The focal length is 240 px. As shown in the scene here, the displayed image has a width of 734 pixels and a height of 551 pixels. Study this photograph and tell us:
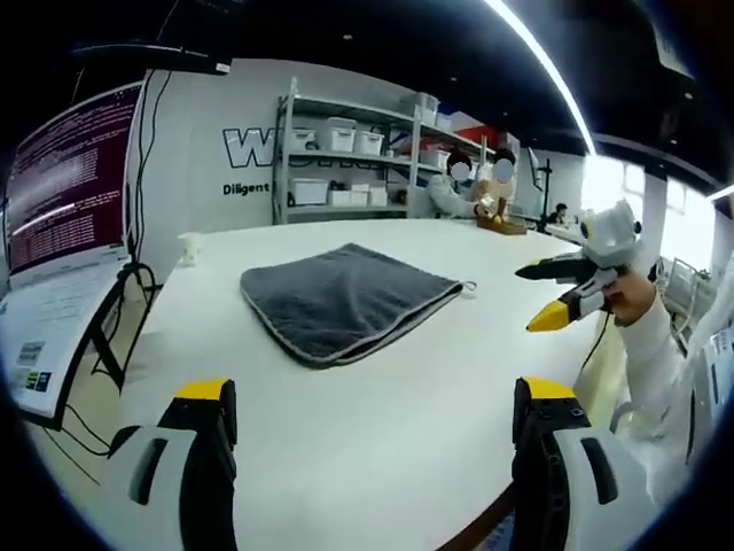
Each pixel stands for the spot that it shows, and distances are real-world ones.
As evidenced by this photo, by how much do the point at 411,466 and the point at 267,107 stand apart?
3.049 m

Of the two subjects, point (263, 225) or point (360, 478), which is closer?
point (360, 478)

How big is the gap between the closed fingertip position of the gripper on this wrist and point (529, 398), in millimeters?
85

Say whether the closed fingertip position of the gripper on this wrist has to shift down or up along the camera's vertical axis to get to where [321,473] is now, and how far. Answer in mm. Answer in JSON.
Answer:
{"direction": "down", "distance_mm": 107}

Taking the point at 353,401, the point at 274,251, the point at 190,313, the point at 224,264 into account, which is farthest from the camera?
the point at 274,251

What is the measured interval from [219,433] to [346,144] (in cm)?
247.3

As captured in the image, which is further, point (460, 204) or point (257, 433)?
point (460, 204)

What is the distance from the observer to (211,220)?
2.189 metres

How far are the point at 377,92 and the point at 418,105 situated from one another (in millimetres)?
749

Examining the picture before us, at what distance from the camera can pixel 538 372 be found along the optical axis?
25.2 cm

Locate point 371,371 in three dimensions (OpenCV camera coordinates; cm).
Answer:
(0.0, 11.1, 26.7)

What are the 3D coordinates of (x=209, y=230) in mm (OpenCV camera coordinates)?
(-1775, -495, 2202)

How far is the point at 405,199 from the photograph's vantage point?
323.9cm

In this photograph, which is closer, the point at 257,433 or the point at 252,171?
the point at 257,433

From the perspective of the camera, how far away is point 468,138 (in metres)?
3.892

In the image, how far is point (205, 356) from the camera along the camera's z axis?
0.247 metres

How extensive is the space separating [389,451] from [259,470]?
111 mm

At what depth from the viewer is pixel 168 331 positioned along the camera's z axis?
0.275m

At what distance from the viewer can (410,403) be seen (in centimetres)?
22.2

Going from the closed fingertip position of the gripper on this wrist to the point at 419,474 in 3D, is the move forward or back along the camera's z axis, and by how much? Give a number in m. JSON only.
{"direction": "forward", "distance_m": 0.020}

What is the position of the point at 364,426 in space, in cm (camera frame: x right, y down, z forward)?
(-0.7, 13.9, 19.3)

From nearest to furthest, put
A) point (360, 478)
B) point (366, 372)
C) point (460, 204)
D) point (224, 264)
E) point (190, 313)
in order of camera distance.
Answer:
1. point (360, 478)
2. point (366, 372)
3. point (190, 313)
4. point (224, 264)
5. point (460, 204)

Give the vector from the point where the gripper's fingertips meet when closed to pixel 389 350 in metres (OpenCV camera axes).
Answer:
(0.026, 0.047, 0.180)

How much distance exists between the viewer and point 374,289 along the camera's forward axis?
1.484ft

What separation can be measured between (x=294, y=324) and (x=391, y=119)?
296.9 cm

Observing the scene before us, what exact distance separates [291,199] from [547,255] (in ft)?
7.503

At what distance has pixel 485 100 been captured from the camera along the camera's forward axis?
2921 millimetres
